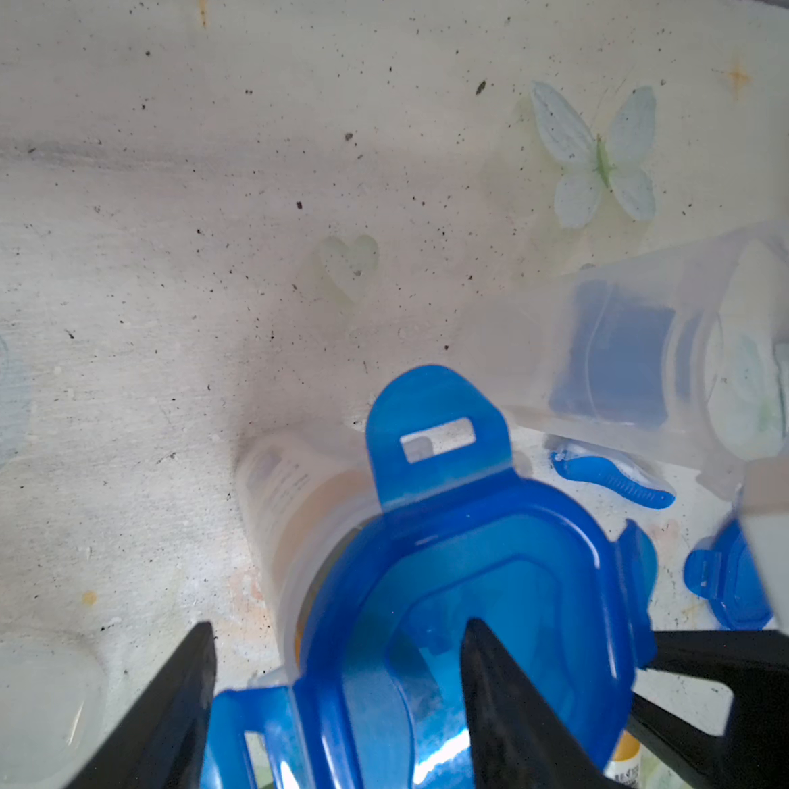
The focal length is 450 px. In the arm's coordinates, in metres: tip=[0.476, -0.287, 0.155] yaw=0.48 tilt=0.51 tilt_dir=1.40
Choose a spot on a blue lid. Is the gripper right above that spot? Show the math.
Blue lid: at (723, 578)
Spot straight below the gripper: (343, 649)
Gap right in the picture ≈ 0.353 m
Gap up in the picture ≈ -0.100 m (as if seen from straight overhead; perspective puts the point's pixel above the landing spot)
Picture right, in the arm's axes = (cos(yaw), sin(yaw)) = (cos(0.48), sin(0.48)) = (0.887, 0.462)
Picture up, in the arm's axes = (-sin(yaw), cos(yaw)) = (-0.462, 0.887)
Move = gap right × picture right + gap up × picture up = 0.353 × (0.887, 0.462) + (-0.100) × (-0.462, 0.887) = (0.359, 0.074) m
Goal = tip + move = (0.476, -0.287) + (0.359, 0.074) = (0.835, -0.213) m
Distance to move = √(0.359² + 0.074²) = 0.367 m
Lined up (within 0.02 m)? 0.367 ≥ 0.02, so no
